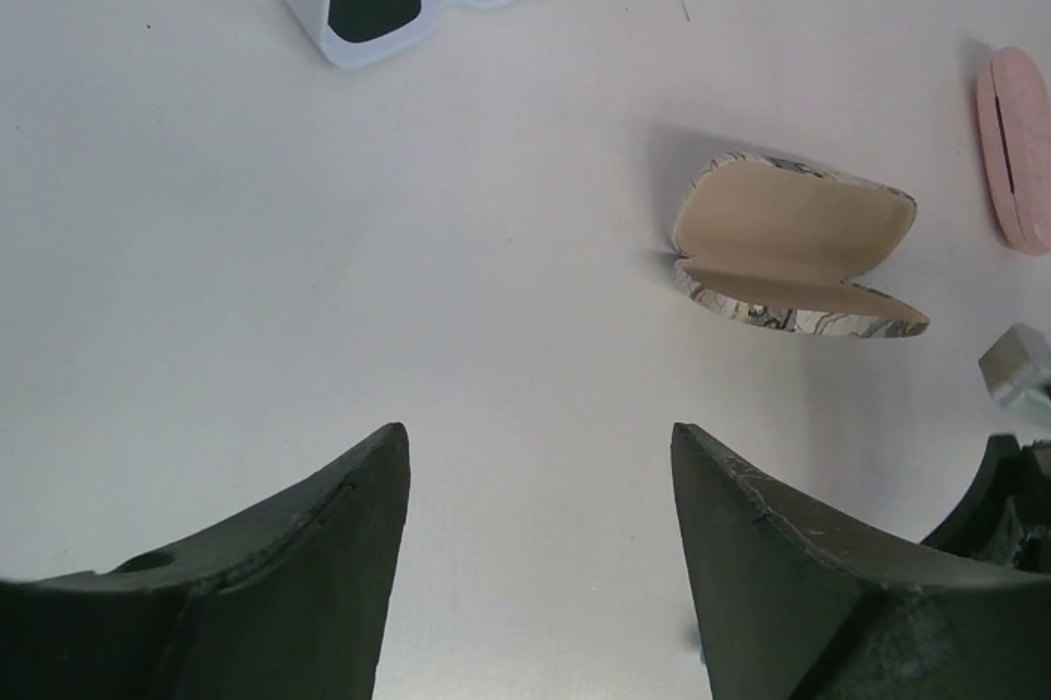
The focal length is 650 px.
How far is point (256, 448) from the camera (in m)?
0.244
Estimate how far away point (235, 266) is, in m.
0.250
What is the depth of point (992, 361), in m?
0.267
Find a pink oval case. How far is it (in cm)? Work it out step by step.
Location: (1015, 105)
Edge pixels: (1005, 50), (1039, 254)
Apparent size = sqrt((1039 - 1005)^2 + (254 - 50)^2) = 207 px
True size: about 15.8 cm
Depth = focal length * true size / apparent size = 650 * 15.8 / 207 = 49.6 cm
